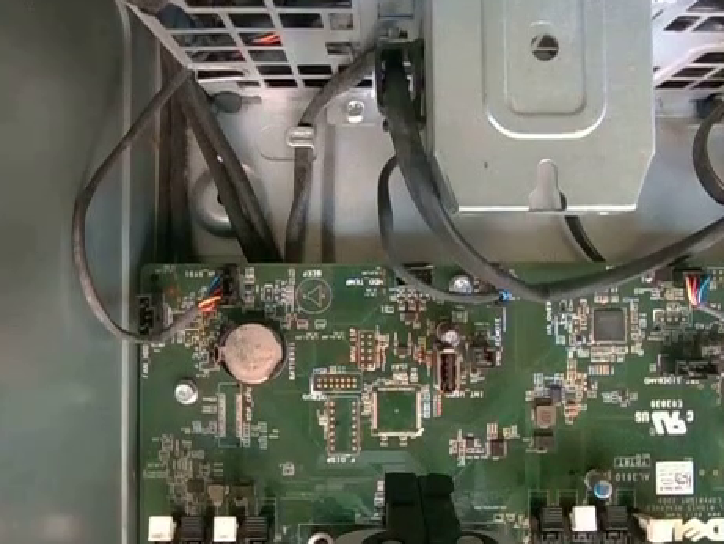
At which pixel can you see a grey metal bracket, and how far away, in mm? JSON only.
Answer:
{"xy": [544, 47], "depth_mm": 133}

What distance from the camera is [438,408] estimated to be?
214 millimetres

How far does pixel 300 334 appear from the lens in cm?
21.6

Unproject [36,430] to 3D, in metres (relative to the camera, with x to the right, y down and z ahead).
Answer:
(-0.082, 0.040, 0.159)

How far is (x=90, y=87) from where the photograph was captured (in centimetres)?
18.5

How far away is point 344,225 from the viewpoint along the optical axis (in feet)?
0.757

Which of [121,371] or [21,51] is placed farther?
[121,371]

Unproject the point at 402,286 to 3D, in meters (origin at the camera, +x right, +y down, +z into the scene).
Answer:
(0.014, 0.005, 0.215)

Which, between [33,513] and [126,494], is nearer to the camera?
[33,513]

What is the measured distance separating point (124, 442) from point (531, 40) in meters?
0.176

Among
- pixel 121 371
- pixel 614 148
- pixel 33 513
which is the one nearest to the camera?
pixel 614 148

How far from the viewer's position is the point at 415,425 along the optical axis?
214mm

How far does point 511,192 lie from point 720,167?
141mm

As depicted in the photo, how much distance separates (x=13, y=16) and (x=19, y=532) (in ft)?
0.399

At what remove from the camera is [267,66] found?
20.1cm

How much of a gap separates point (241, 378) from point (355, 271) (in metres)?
0.052

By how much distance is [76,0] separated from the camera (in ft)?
0.577

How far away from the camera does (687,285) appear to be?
195mm
